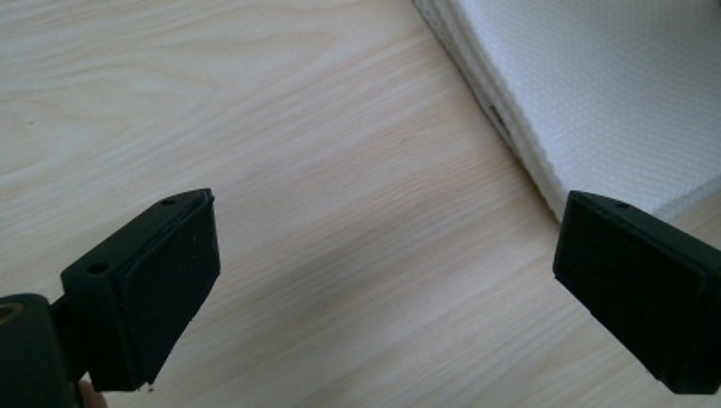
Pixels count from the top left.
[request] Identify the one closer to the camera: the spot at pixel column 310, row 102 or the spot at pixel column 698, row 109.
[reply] the spot at pixel column 310, row 102
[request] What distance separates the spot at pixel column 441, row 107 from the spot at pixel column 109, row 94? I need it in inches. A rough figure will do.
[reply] 6 inches
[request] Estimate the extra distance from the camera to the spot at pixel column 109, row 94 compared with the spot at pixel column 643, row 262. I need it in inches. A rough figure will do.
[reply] 3 inches
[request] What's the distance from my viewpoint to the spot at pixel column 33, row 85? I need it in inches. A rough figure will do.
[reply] 6 inches
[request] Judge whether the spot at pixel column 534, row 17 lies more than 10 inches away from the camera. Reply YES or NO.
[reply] NO
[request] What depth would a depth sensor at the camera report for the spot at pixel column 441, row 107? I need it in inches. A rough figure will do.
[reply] 7 inches
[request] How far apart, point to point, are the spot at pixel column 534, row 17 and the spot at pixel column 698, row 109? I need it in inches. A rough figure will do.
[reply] 4 inches
